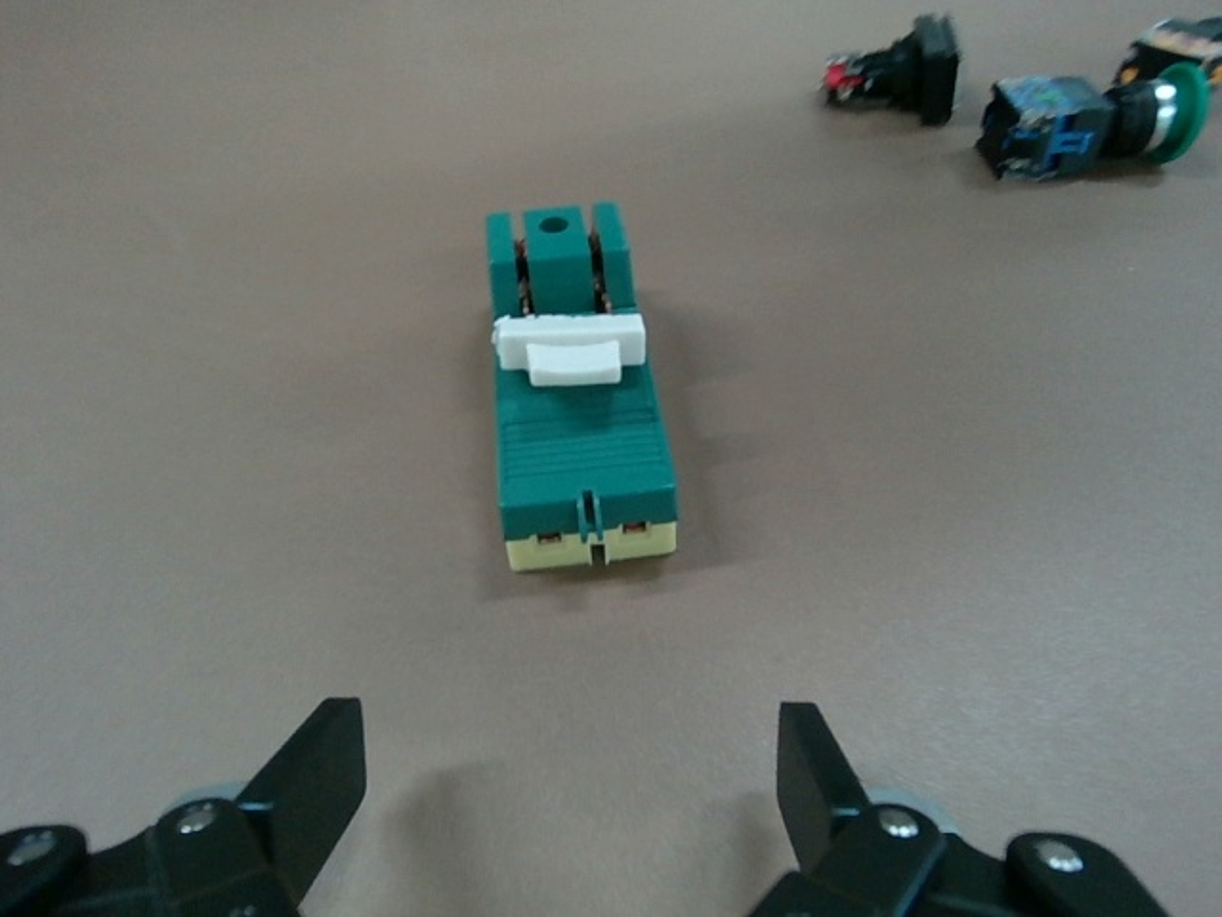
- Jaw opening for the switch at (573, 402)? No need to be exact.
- around 4 cm
